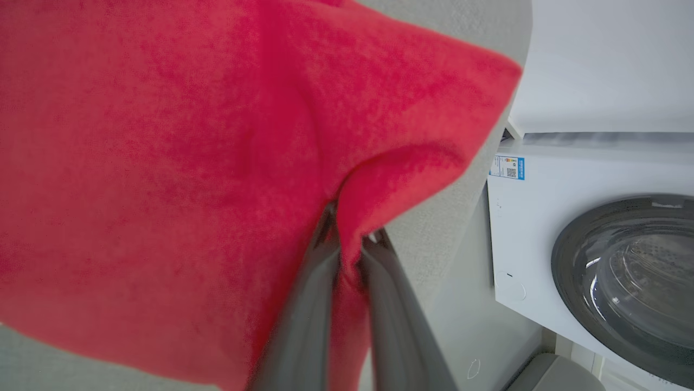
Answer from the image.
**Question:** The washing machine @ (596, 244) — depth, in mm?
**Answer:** About 645 mm from the camera.

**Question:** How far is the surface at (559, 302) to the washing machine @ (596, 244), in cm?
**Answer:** Roughly 26.8 cm in a straight line.

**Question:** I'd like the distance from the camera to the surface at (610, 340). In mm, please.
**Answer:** Roughly 702 mm from the viewpoint.

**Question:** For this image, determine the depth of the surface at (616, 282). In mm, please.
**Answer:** That's 647 mm.

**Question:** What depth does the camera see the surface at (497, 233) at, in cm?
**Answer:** The surface at (497, 233) sits about 90.1 cm away.

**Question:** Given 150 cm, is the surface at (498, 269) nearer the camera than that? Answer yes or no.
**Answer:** yes

